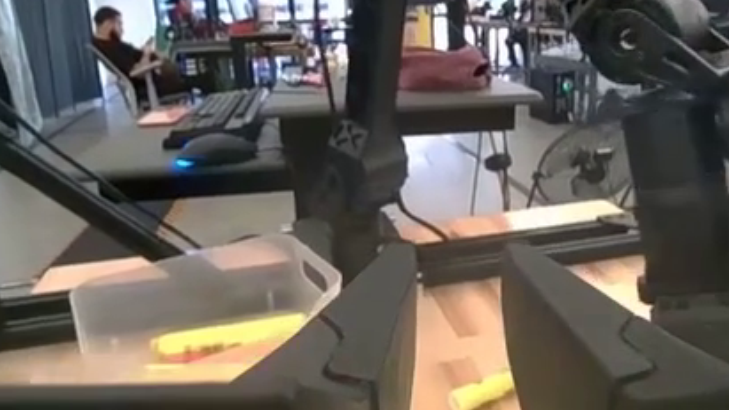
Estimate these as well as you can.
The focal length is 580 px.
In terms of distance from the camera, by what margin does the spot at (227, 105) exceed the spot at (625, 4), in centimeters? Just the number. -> 86.9
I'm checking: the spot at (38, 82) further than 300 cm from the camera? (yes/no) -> yes
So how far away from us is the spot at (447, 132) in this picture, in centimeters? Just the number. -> 93.6
